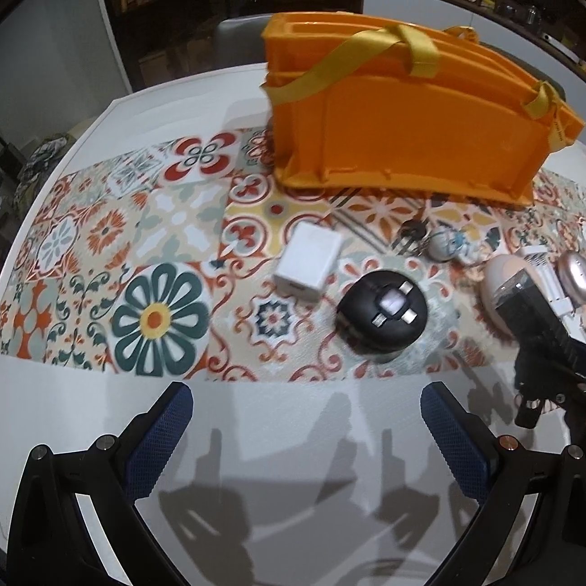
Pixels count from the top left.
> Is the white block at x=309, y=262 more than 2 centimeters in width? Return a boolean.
True
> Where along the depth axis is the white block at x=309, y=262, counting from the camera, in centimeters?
18.4 centimeters.
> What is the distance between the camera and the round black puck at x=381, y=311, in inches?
6.5 inches.
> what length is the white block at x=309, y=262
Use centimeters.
5.3 centimeters.
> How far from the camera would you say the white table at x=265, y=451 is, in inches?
6.2 inches.
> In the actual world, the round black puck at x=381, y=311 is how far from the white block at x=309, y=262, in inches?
2.3 inches.
